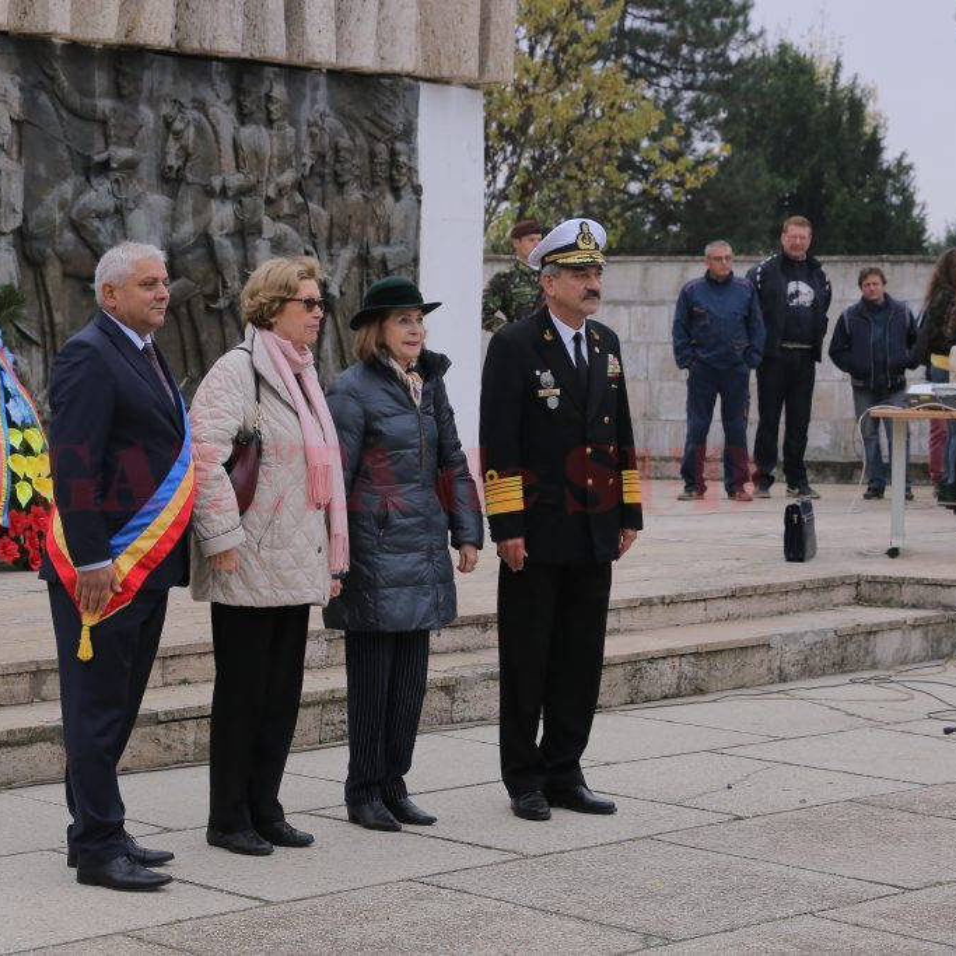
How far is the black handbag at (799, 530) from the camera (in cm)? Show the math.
Edge pixels: (800, 497), (800, 562)
True size ≈ 39.8 cm
Apparent size = 562 - 497 = 65 px
Focal length ≈ 1990 px
Distance from the camera = focal length × true size / apparent size = 1990 × 39.8 / 65 = 1218.5 cm
